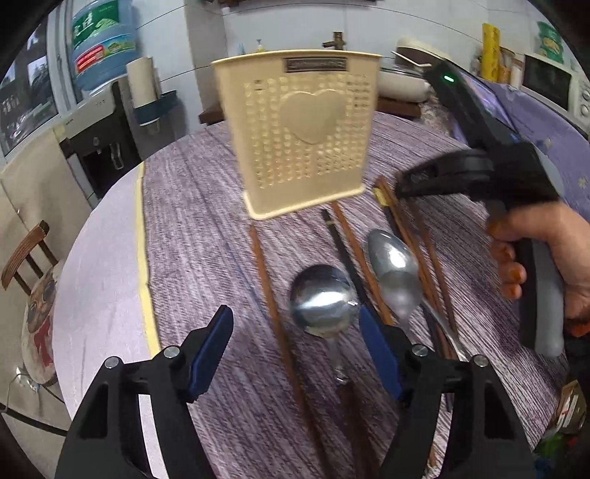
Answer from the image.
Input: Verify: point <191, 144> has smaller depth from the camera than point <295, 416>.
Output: no
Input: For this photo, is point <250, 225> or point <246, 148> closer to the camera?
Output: point <246, 148>
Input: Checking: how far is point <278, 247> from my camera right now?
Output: 7.7 in
